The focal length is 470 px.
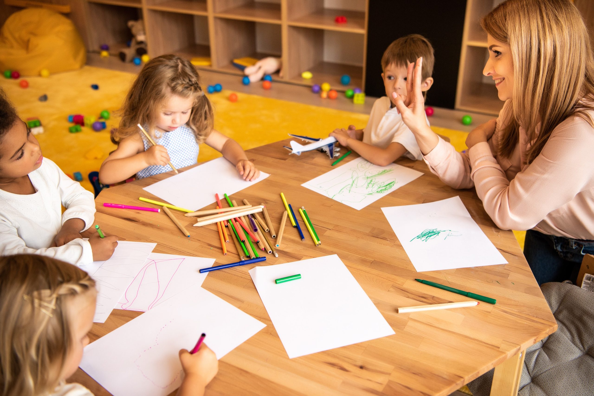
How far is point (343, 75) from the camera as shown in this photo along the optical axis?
4031 mm

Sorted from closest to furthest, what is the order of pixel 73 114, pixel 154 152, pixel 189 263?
pixel 189 263 → pixel 154 152 → pixel 73 114

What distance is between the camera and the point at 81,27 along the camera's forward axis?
477cm

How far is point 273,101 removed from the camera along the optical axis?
3717mm

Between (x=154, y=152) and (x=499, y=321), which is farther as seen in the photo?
(x=154, y=152)

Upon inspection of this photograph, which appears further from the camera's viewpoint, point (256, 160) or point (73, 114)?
point (73, 114)

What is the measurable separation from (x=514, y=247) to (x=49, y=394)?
102cm

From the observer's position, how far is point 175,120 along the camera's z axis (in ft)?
5.40

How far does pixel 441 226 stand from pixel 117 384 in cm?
84

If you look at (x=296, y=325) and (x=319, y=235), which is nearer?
(x=296, y=325)

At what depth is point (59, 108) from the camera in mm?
3584

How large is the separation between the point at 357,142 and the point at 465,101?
2.22 m

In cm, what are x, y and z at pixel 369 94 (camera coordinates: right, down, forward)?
(57, -82, 374)

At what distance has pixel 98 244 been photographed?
110cm

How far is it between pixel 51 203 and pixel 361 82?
9.98 ft

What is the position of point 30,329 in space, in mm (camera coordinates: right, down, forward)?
(-371, 182, 656)

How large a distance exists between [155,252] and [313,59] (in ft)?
11.6

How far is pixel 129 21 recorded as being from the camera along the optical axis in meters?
4.95

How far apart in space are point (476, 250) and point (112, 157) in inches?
47.1

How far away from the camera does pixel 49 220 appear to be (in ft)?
4.08

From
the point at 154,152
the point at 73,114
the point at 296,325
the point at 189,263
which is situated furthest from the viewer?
the point at 73,114

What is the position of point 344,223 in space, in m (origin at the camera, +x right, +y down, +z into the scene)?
(0.12, 0.07, 1.23)

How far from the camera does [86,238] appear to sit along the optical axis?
1170 mm
